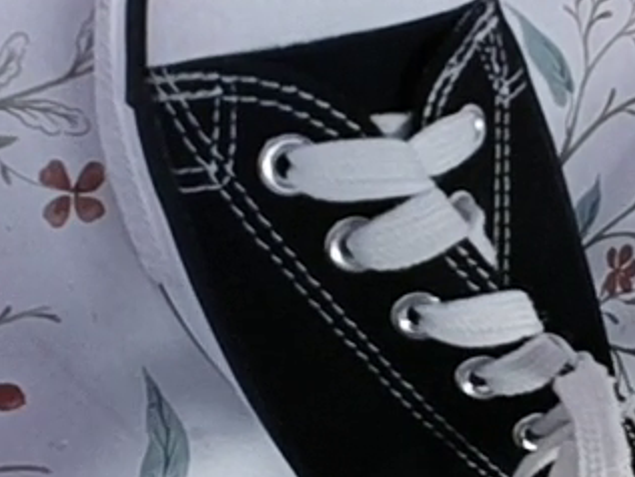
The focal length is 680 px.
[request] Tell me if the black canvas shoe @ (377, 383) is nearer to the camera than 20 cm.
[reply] Yes
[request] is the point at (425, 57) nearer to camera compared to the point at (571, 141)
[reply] Yes
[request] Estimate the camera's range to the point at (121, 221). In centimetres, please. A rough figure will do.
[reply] 13 cm
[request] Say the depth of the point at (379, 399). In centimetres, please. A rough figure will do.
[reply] 12 cm
